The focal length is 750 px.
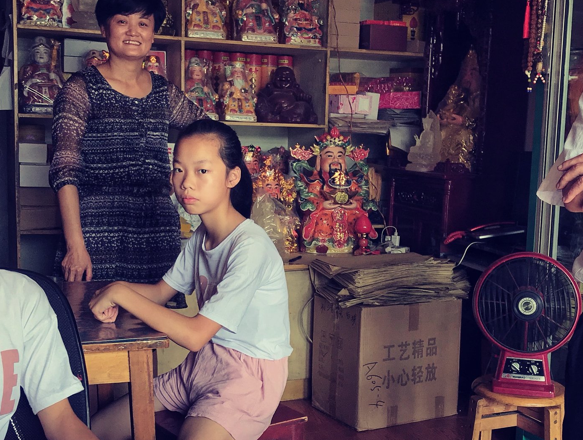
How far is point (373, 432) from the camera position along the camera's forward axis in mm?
3088

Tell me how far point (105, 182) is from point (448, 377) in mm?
1698

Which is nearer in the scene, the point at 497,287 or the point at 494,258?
the point at 497,287

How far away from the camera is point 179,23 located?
11.5 feet

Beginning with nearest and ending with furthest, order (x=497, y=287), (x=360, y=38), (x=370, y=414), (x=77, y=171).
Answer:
1. (x=497, y=287)
2. (x=77, y=171)
3. (x=370, y=414)
4. (x=360, y=38)

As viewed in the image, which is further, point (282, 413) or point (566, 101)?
point (566, 101)

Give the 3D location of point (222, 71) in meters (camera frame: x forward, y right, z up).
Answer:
(3.72, -0.33, 0.73)

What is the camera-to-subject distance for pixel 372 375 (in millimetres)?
3098

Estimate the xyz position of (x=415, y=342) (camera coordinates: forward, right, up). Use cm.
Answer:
(317, 53, -52)

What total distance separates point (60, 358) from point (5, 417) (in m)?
0.13

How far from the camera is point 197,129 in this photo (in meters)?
1.83

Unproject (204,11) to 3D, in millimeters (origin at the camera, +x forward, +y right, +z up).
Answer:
(3551, -403, 972)

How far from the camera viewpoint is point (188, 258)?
2051mm

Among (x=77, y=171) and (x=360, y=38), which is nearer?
(x=77, y=171)

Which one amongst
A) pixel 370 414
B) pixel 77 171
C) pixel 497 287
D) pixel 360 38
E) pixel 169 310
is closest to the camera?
pixel 169 310

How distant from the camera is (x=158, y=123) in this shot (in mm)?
2634

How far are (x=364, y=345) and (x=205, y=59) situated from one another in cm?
162

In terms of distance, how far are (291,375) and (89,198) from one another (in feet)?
4.49

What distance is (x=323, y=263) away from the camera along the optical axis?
3330mm

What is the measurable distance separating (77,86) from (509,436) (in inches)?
83.5

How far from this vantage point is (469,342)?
3.46 m

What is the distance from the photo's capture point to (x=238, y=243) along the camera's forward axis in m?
1.85

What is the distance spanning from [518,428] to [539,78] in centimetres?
124
